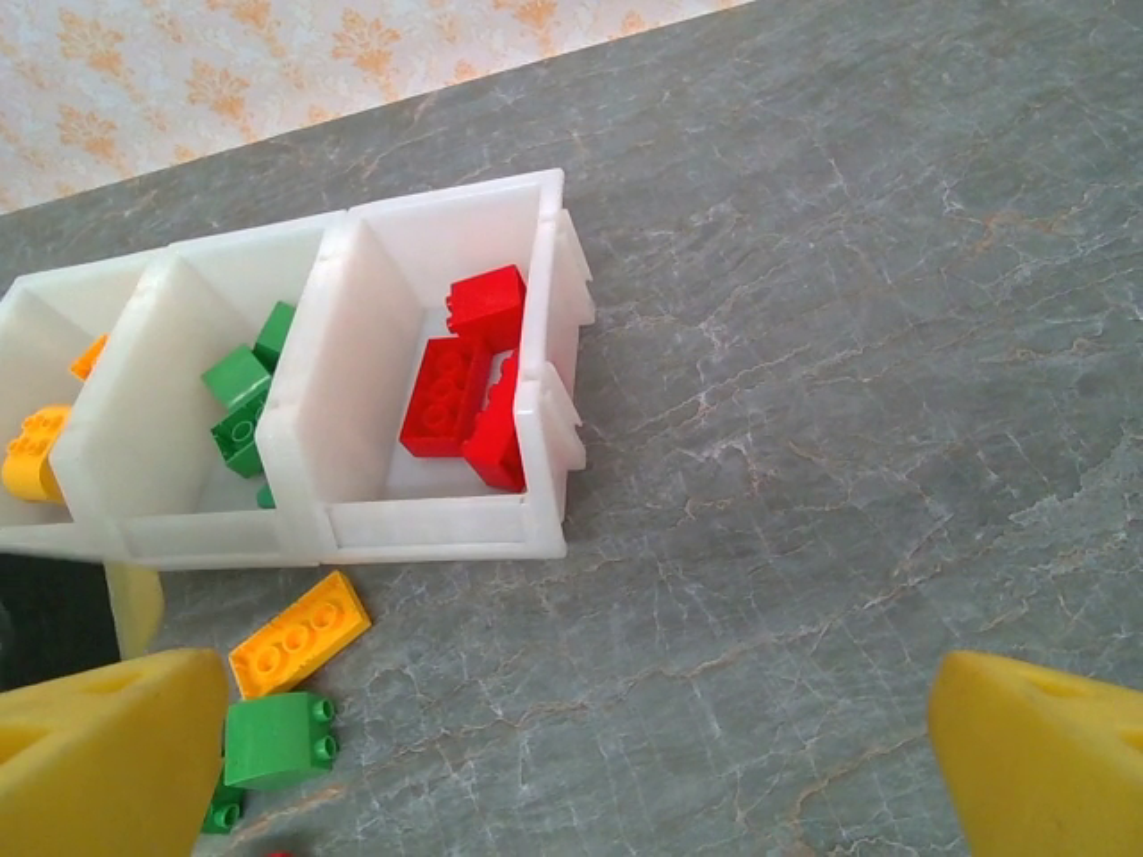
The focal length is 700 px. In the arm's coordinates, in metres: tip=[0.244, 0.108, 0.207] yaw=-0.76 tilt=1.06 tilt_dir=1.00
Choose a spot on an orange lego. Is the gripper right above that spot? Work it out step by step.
Orange lego: at (299, 641)
Spot straight below the gripper: (748, 803)
Gap right in the image ≈ -0.196 m
Gap up in the image ≈ 0.069 m
Image right, in the arm's axes = (cos(yaw), sin(yaw)) = (cos(-0.76), sin(-0.76)) = (0.725, -0.689)
Image up, in the arm's axes = (-sin(yaw), cos(yaw)) = (0.689, 0.725)
Move = gap right * image right + gap up * image up = -0.196 * (0.725, -0.689) + 0.069 * (0.689, 0.725) = (-0.095, 0.185) m
Target = tip + move = (0.244, 0.108) + (-0.095, 0.185) = (0.149, 0.293) m
Length of the move = sqrt((-0.095)^2 + 0.185^2) = 0.208 m
Lined up (within 0.02 m)? 0.208 >= 0.02, so no
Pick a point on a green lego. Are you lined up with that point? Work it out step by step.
Green lego: at (279, 741)
Spot straight below the gripper: (748, 803)
Gap right in the image ≈ -0.185 m
Gap up in the image ≈ 0.024 m
Image right, in the arm's axes = (cos(yaw), sin(yaw)) = (cos(-0.76), sin(-0.76)) = (0.725, -0.689)
Image up, in the arm's axes = (-sin(yaw), cos(yaw)) = (0.689, 0.725)
Move = gap right * image right + gap up * image up = -0.185 * (0.725, -0.689) + 0.024 * (0.689, 0.725) = (-0.118, 0.145) m
Target = tip + move = (0.244, 0.108) + (-0.118, 0.145) = (0.126, 0.253) m
Length of the move = sqrt((-0.118)^2 + 0.145^2) = 0.187 m
Lined up (within 0.02 m)? 0.187 >= 0.02, so no
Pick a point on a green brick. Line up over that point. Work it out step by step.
Green brick: at (236, 379)
Spot straight below the gripper: (748, 803)
Gap right in the image ≈ -0.258 m
Gap up in the image ≈ 0.217 m
Image right, in the arm's axes = (cos(yaw), sin(yaw)) = (cos(-0.76), sin(-0.76)) = (0.725, -0.689)
Image up, in the arm's axes = (-sin(yaw), cos(yaw)) = (0.689, 0.725)
Move = gap right * image right + gap up * image up = -0.258 * (0.725, -0.689) + 0.217 * (0.689, 0.725) = (-0.038, 0.335) m
Target = tip + move = (0.244, 0.108) + (-0.038, 0.335) = (0.206, 0.443) m
Length of the move = sqrt((-0.038)^2 + 0.335^2) = 0.337 m
Already lined up (within 0.02 m)? 0.337 >= 0.02, so no
